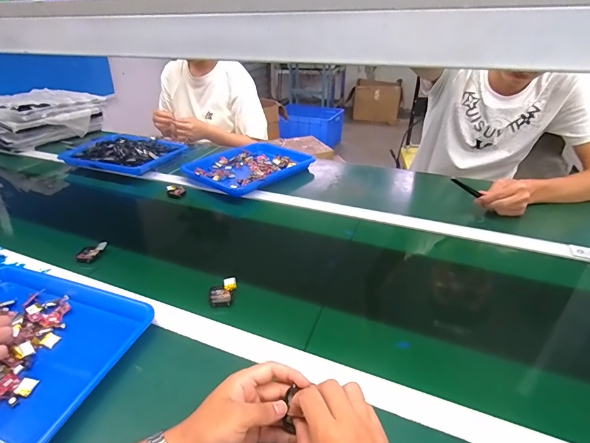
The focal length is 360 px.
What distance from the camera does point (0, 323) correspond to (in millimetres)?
424

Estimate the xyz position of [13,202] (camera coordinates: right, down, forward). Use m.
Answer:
(-0.979, -0.068, 1.177)

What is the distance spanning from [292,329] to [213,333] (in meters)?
0.115

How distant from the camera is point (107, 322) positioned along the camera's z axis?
1.642 ft

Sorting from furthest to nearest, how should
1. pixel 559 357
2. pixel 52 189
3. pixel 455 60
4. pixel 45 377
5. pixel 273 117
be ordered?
1. pixel 273 117
2. pixel 52 189
3. pixel 559 357
4. pixel 45 377
5. pixel 455 60

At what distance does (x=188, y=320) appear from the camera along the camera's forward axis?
1.738ft

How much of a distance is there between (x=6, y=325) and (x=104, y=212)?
105.6 centimetres

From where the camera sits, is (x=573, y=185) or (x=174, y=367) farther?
(x=573, y=185)

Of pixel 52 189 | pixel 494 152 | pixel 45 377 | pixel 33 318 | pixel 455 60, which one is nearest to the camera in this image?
pixel 455 60

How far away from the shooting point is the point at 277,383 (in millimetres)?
383

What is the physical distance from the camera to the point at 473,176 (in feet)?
3.480

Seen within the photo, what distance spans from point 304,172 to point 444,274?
51.7 cm

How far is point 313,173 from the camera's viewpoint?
1.037 meters

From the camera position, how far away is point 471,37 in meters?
0.269

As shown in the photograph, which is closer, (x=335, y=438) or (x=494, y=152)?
(x=335, y=438)

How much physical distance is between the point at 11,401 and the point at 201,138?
945mm

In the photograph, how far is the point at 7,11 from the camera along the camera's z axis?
385mm

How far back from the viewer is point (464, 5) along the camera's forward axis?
26.0 cm

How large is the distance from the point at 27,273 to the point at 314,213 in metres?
0.571

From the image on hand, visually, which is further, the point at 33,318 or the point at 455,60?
the point at 33,318

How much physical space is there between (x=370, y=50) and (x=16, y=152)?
49.48 inches

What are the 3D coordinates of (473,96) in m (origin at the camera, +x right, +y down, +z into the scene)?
(0.453, -0.320, 0.965)

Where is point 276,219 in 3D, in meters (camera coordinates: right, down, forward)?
(-0.047, -0.005, 0.865)
